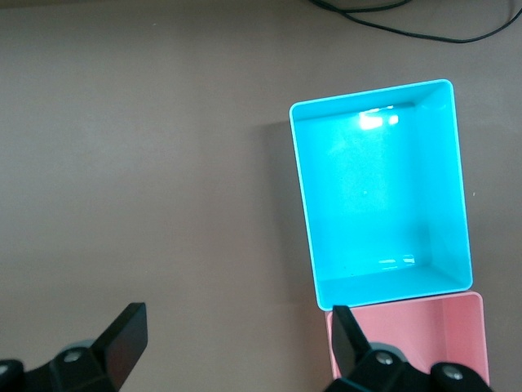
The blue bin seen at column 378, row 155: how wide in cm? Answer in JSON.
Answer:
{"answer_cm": 25.1}
